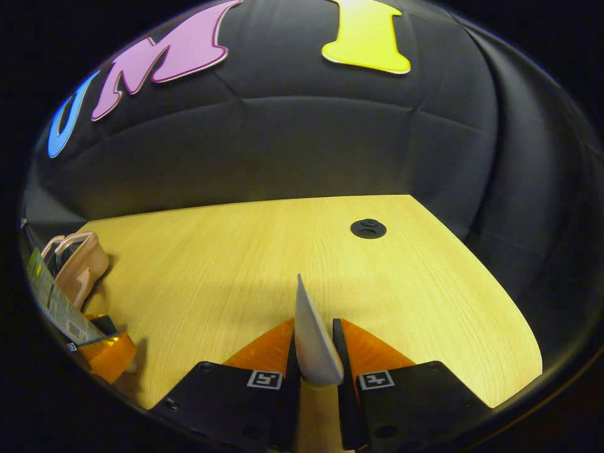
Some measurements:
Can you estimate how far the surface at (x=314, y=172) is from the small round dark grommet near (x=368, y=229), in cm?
about 16.0 cm
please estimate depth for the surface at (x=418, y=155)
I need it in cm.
about 33.4 cm
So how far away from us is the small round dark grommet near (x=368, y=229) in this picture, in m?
about 0.290 m
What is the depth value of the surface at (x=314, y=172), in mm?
about 365 mm
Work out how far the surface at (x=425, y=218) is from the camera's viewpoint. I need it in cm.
about 30.5 cm
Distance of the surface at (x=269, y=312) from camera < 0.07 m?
nope
